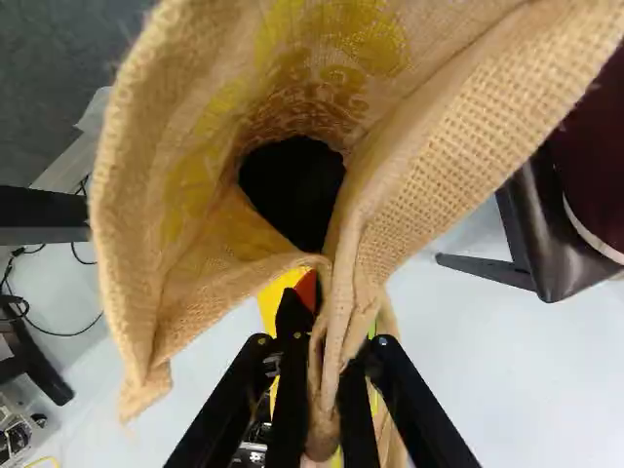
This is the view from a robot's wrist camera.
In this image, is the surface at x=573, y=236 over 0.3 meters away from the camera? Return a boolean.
True
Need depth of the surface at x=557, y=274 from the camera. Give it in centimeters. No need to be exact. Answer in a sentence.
The surface at x=557, y=274 lies at roughly 42 centimeters from the camera.
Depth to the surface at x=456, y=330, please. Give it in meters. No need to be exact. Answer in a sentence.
The z-distance from the camera to the surface at x=456, y=330 is 0.87 meters.
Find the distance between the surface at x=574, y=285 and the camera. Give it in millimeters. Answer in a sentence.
Seen from the camera, the surface at x=574, y=285 lies at a depth of 421 millimeters.
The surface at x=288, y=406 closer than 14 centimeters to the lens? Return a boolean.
True
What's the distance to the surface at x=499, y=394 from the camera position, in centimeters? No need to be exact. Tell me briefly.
The surface at x=499, y=394 is at a depth of 88 centimeters.
